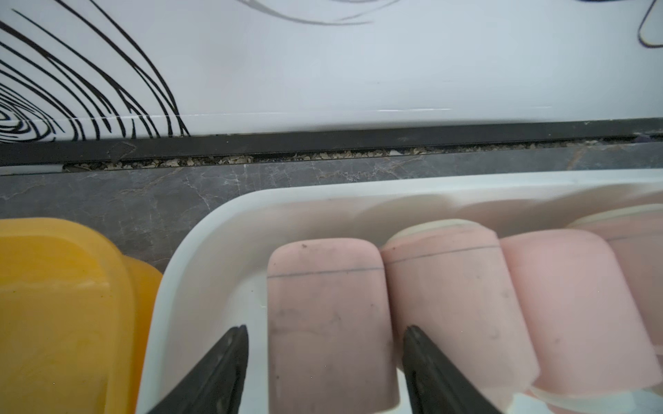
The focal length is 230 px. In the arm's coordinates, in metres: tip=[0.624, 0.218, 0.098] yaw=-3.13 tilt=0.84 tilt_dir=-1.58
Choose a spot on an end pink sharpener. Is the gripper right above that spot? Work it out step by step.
End pink sharpener: at (326, 286)
Spot straight below the gripper: (325, 338)
Error right in the picture ≈ -0.001 m
Error up in the picture ≈ 0.019 m
Picture right, in the arm's axes = (cos(yaw), sin(yaw)) = (cos(-3.13), sin(-3.13)) = (-1.000, -0.012)
Picture up, in the arm's axes = (-sin(yaw), cos(yaw)) = (0.012, -1.000)
Move = error right * picture right + error up * picture up = -0.001 * (-1.000, -0.012) + 0.019 * (0.012, -1.000) = (0.001, -0.019) m
Goal = tip + move = (0.624, 0.218) + (0.001, -0.019) = (0.625, 0.199) m
Distance to move = sqrt(0.001^2 + (-0.019)^2) = 0.019 m
Lined up (within 0.02 m)? 0.019 < 0.02, so yes
